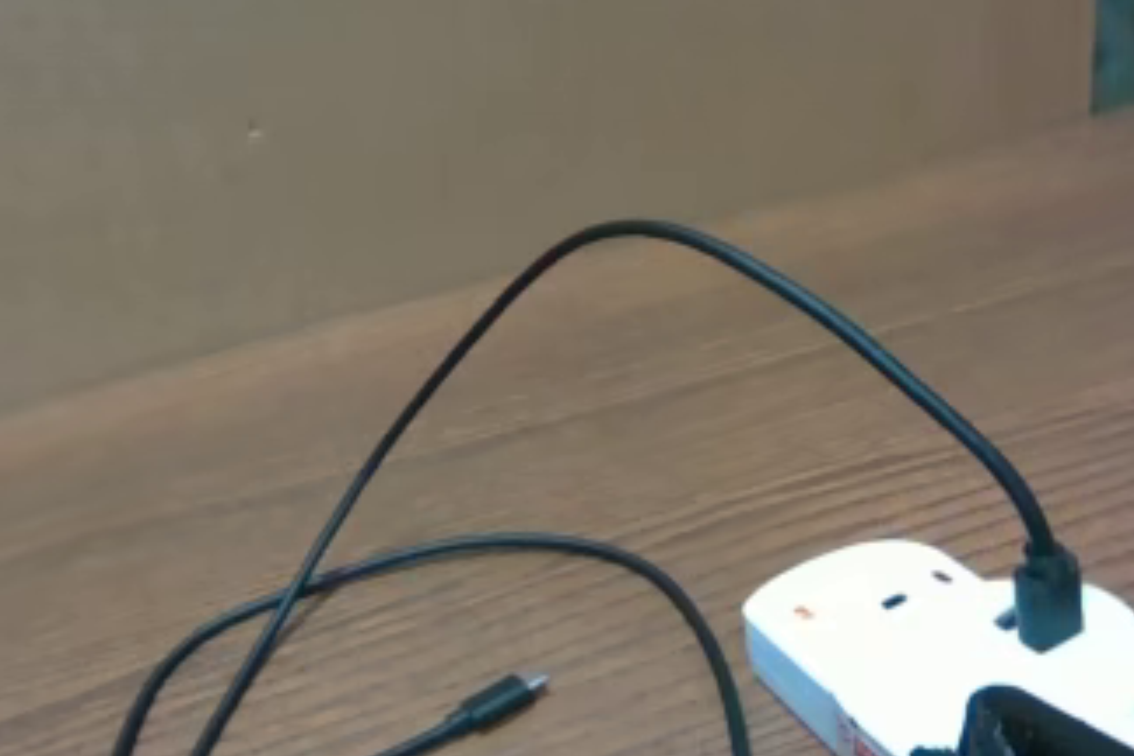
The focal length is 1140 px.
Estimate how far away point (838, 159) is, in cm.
64.0
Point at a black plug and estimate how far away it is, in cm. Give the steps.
Position in the image: (1051, 586)
Edge pixels: (1046, 547), (1046, 649)
Apparent size = 649 − 547 = 102 px
Real size ≈ 2.4 cm
Distance from the camera = focal length × real size ÷ apparent size = 1140 × 2.4 ÷ 102 = 26.8 cm
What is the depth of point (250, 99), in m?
0.585
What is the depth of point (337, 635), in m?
0.398
